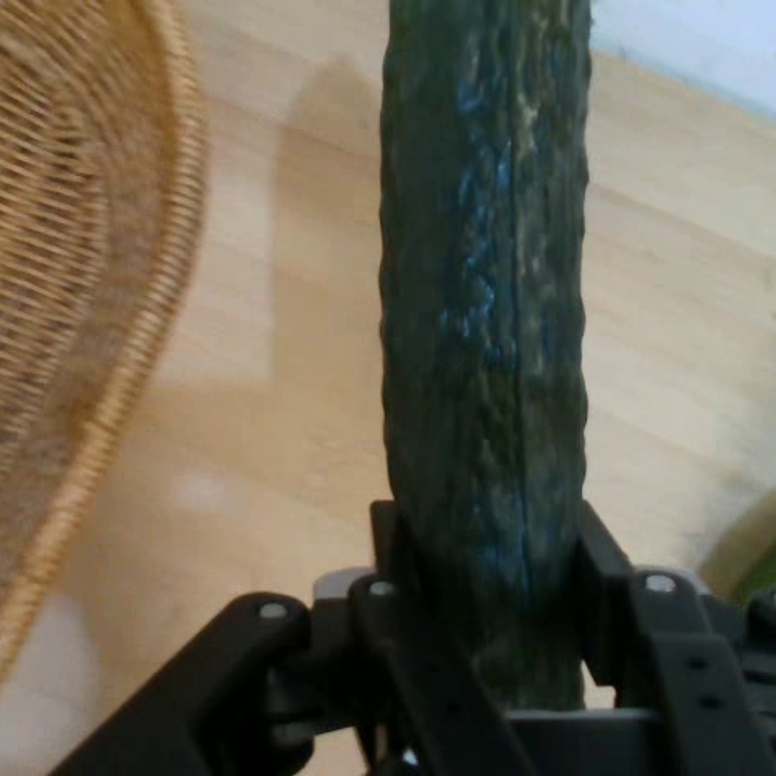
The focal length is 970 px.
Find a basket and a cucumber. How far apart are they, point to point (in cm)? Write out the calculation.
Basket: pixel (8, 146), depth ≈ 35.5 cm
Cucumber: pixel (487, 76), depth ≈ 14.3 cm
Offset in the image plane ≈ 13.9 cm
Depth offset = 35.5 - 14.3 = 21.2 cm
Straight-line distance = sqrt(offset in the image plane^2 + depth offset^2) = sqrt(13.9^2 + 21.2^2) = 25.4 cm
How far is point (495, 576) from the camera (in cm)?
15.2
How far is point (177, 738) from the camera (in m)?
0.10
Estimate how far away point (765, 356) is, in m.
0.34
